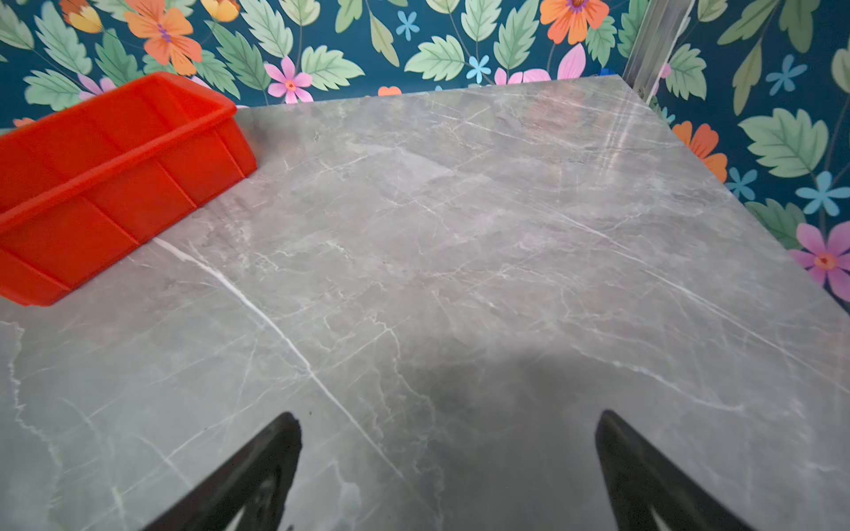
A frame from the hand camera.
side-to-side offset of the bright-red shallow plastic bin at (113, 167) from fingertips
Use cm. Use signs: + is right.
-22.4
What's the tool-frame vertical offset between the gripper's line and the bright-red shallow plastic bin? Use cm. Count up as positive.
+5.0
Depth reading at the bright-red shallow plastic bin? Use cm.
20.7
